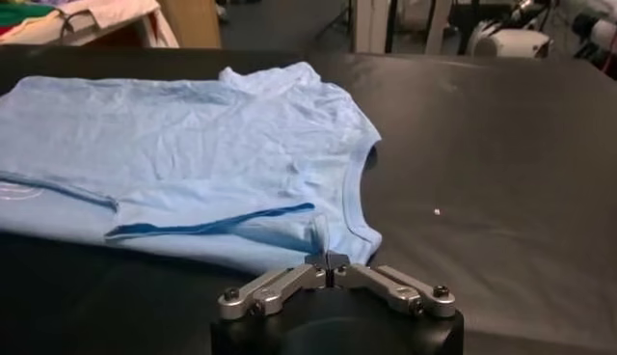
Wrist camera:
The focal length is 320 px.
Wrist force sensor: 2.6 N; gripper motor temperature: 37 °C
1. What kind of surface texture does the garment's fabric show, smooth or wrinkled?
Wrinkled
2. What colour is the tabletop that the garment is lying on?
Black
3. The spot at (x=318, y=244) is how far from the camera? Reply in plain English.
Roughly 251 mm.
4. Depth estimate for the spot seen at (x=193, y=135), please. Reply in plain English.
About 385 mm.
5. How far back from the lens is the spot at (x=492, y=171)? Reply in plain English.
The camera is 338 mm from the spot at (x=492, y=171).
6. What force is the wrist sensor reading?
The wrist force sensor reads 2.6 N.
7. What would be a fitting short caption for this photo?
Robot gripper folding a T-shirt
